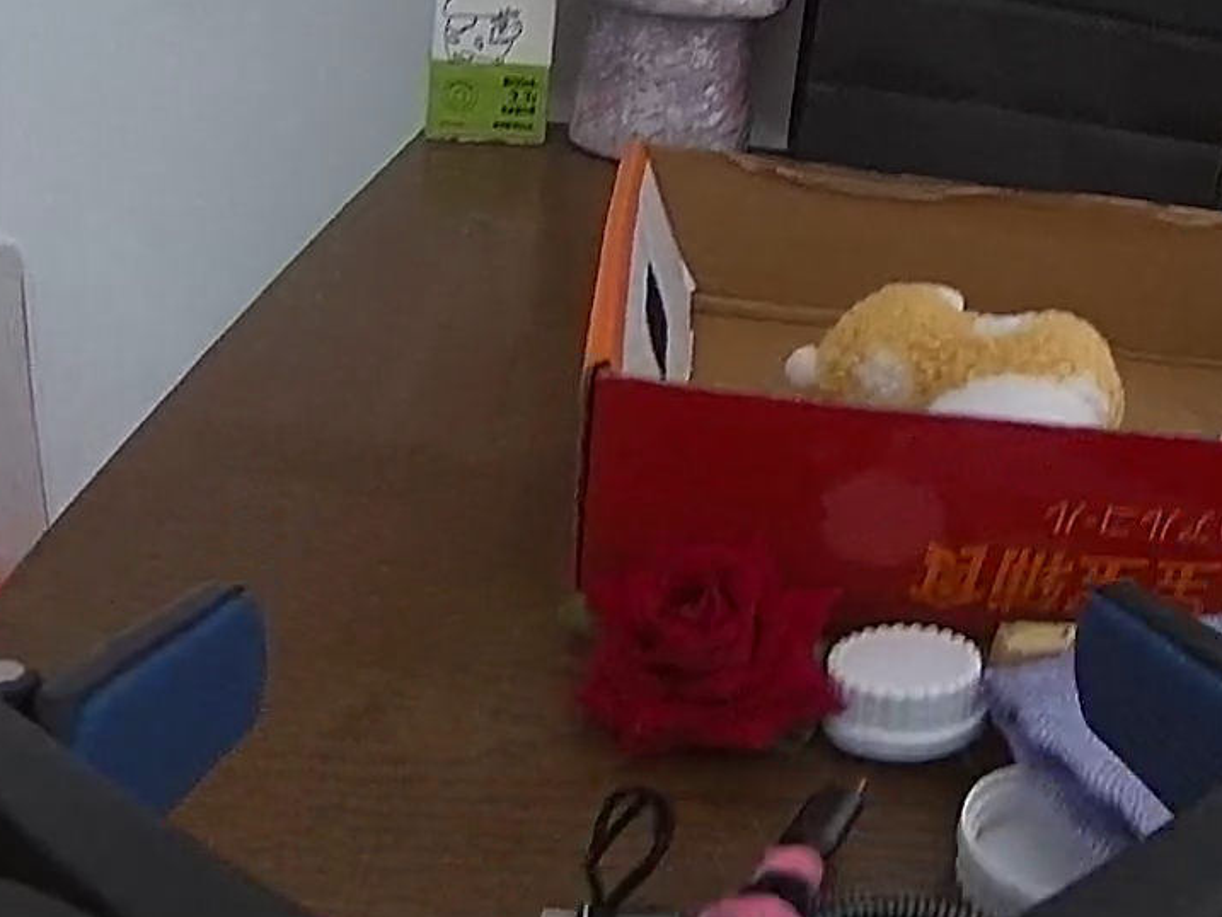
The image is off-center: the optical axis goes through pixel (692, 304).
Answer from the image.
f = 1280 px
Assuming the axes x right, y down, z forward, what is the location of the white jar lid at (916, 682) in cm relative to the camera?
5.6, 9.2, 27.9
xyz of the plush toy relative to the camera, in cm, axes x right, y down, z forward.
7.4, 2.0, 40.4
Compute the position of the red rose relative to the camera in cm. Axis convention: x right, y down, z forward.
0.7, 8.0, 26.9
